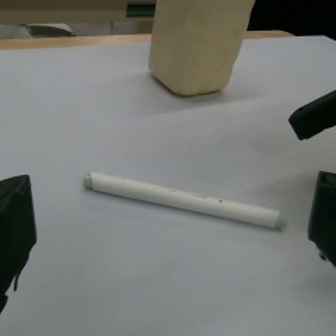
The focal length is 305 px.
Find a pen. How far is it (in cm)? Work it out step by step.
Location: (182, 200)
Edge pixels: (84, 178), (285, 222)
Span in pixels = √((285 − 84)² + (222 − 178)²) = 206 px
Real span ≈ 14.9 cm
Depth = focal length × real span / span in pixels = 305 × 14.9 / 206 = 22.1 cm
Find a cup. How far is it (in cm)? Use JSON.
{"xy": [199, 42], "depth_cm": 30.1}
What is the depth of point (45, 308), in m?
0.158
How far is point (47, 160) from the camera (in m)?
0.245
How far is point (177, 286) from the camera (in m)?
0.176
